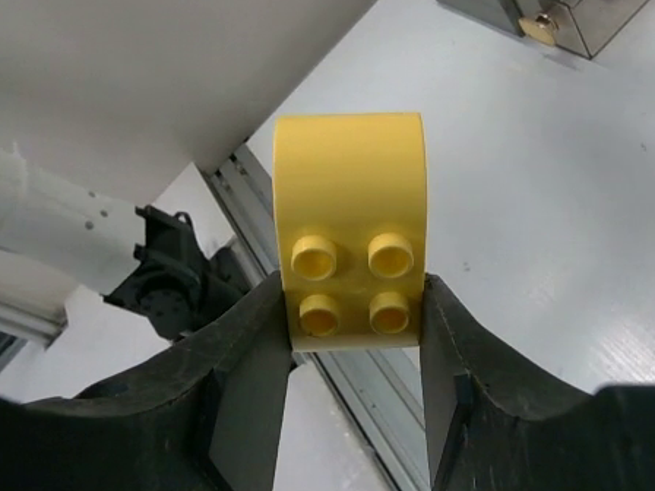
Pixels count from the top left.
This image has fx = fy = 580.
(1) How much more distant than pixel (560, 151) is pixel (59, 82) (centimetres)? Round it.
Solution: 23 centimeters
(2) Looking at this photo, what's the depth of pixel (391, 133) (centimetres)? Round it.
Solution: 12 centimeters
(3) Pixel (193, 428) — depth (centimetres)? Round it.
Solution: 7 centimeters
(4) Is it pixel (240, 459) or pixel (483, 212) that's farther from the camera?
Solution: pixel (483, 212)
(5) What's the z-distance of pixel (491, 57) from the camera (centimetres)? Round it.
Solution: 54 centimeters
